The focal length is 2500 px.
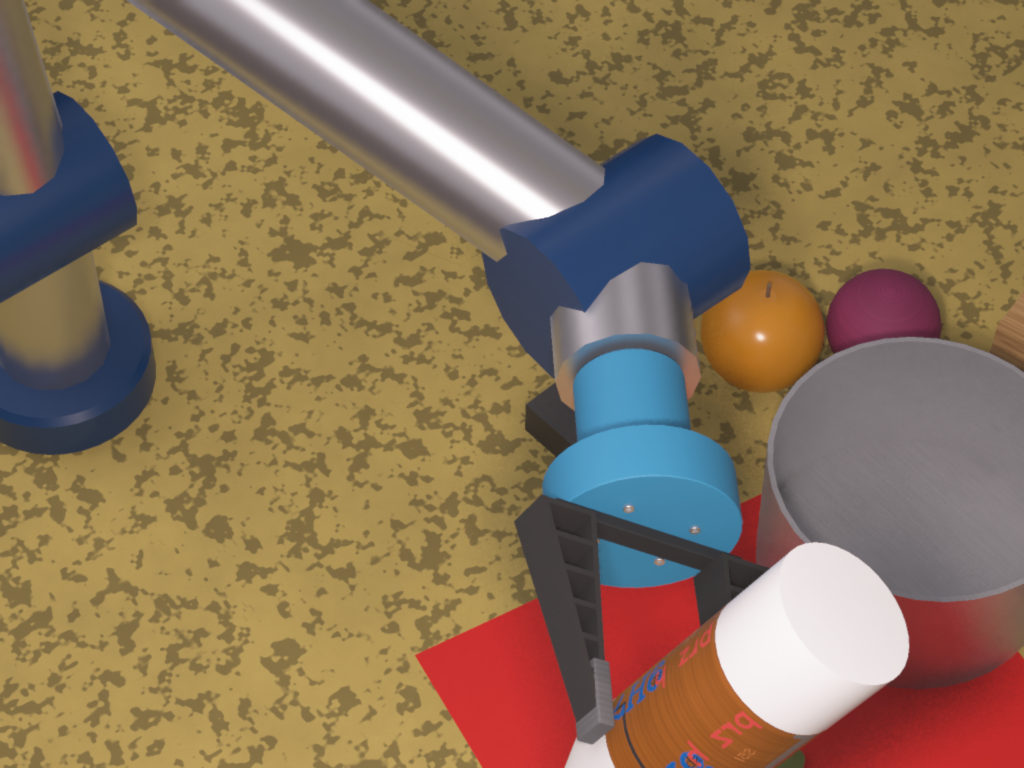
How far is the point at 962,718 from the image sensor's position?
4.404 ft

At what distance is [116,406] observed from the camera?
4.665ft

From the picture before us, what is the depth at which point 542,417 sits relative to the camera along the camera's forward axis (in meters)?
1.43

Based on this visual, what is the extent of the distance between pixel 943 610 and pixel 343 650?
12.80 inches

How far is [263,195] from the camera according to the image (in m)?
1.55

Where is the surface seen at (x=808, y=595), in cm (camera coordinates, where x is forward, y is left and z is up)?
(91.8, -10.9, -7.8)

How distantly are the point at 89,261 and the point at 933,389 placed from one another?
47.5cm

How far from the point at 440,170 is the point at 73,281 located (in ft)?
1.03

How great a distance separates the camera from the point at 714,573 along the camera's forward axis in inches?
42.05

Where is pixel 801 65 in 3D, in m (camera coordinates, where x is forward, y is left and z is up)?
(1.626, -0.188, 0.207)

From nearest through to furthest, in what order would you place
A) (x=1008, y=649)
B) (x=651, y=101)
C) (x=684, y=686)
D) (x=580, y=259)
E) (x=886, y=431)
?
(x=684, y=686), (x=580, y=259), (x=1008, y=649), (x=886, y=431), (x=651, y=101)

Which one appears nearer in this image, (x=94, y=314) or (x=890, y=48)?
(x=94, y=314)

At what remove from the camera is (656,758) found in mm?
962

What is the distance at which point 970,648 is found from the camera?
4.338 feet

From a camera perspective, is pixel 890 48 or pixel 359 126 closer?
pixel 359 126

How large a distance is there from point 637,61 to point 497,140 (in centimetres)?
51.9

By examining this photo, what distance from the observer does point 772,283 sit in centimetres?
143.5
